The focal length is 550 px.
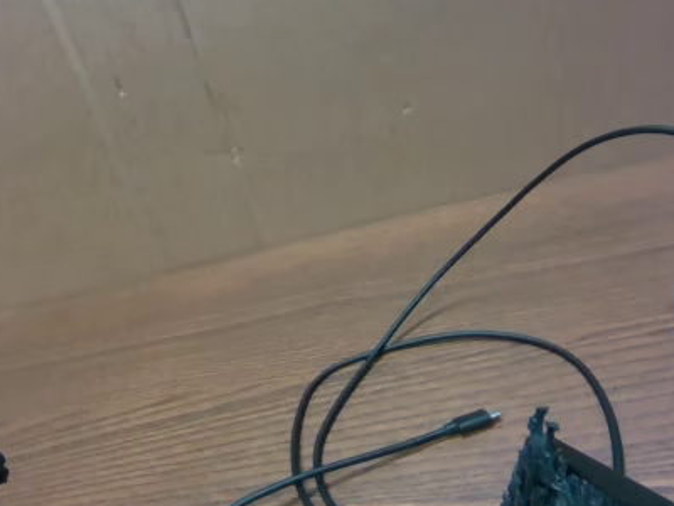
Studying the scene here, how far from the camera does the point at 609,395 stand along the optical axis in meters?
0.336

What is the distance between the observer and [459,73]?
0.566 metres

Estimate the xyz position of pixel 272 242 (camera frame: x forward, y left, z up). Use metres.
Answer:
(0.655, 0.080, 0.013)

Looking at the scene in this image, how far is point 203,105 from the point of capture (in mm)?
590

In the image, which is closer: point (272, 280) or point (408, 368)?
point (408, 368)

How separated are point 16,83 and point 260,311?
0.396 meters

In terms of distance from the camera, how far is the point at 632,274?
1.415 feet

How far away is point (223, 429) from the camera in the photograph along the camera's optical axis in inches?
15.32

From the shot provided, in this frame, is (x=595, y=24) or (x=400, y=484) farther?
(x=595, y=24)

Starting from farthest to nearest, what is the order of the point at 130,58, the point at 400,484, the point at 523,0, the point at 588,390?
the point at 130,58
the point at 523,0
the point at 588,390
the point at 400,484

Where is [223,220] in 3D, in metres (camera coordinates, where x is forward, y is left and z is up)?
(0.647, 0.138, 0.040)

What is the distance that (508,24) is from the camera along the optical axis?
0.546 metres

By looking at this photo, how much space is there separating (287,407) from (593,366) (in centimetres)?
19.8

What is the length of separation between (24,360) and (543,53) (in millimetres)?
627

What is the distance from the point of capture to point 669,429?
307 millimetres

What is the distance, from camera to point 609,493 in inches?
3.04

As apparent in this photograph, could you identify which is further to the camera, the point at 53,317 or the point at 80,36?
the point at 53,317

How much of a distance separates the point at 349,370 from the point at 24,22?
0.512 m

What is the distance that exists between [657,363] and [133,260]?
55.7 cm

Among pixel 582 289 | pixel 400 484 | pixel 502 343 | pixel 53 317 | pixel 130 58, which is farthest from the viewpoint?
pixel 53 317

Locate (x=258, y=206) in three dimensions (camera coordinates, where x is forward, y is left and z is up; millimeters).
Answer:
(637, 93, 54)

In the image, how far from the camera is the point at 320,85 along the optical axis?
57.7 cm

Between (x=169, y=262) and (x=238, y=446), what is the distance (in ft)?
1.178
